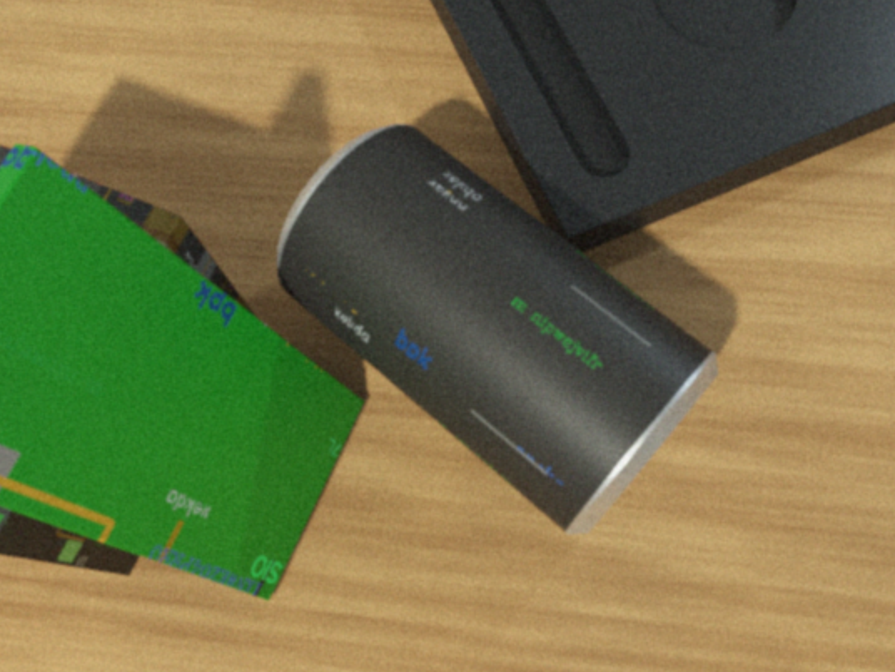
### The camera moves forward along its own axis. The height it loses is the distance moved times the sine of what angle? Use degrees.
~71 deg

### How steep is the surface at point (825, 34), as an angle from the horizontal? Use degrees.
~0 deg

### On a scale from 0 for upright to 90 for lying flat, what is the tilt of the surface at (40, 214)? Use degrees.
~24 deg

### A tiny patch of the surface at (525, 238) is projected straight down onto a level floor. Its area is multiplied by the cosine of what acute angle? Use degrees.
~34 deg

